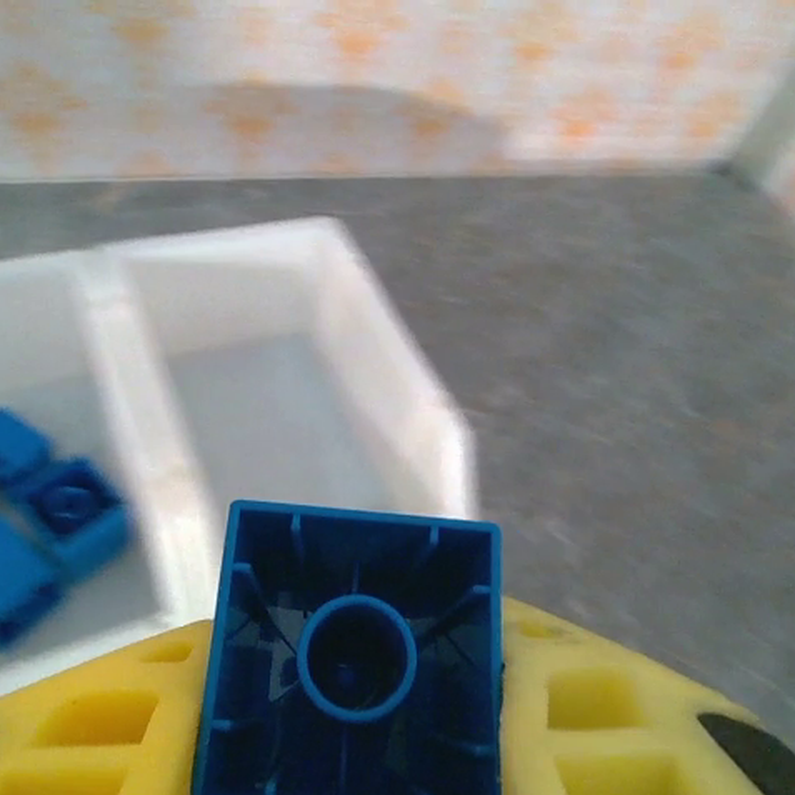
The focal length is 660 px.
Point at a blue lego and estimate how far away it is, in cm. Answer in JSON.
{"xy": [354, 682], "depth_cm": 8.5}
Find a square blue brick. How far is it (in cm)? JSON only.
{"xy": [7, 449], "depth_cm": 27.2}
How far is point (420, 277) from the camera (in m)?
0.444
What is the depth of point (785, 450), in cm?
41.3
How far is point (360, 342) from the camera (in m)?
0.321
